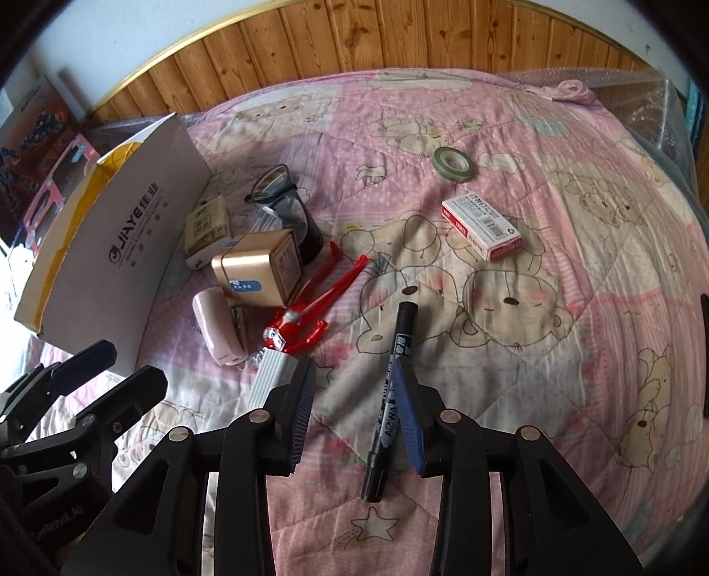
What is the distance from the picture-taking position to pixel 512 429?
0.469 feet

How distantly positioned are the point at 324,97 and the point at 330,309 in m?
0.439

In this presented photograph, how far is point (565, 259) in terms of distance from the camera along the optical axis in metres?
0.192

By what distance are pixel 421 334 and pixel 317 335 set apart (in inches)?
2.92

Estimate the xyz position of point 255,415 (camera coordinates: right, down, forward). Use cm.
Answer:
(-3.0, 3.9, 7.7)

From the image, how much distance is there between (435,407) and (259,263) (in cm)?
14.2

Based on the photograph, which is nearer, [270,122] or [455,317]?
[455,317]

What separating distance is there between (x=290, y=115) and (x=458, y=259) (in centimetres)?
39.2

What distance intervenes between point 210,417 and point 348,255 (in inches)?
7.01

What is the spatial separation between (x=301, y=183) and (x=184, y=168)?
0.164 m

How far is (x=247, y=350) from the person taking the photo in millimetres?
201

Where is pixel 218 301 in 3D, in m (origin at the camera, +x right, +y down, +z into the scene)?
(-0.100, 0.006, 0.190)

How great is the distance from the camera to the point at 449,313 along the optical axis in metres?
0.189

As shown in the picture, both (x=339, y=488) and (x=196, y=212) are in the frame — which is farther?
(x=196, y=212)

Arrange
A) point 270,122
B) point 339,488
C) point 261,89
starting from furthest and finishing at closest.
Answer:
point 261,89 > point 270,122 > point 339,488

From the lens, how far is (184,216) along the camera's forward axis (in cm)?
29.5

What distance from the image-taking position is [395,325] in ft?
0.635

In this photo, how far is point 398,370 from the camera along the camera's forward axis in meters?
0.112

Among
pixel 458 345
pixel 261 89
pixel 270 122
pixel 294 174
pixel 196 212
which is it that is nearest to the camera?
pixel 458 345

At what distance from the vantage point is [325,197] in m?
0.270

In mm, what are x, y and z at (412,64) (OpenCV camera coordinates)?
(129, -475, 407)

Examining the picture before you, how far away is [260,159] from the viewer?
0.335 meters

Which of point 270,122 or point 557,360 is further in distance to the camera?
point 270,122
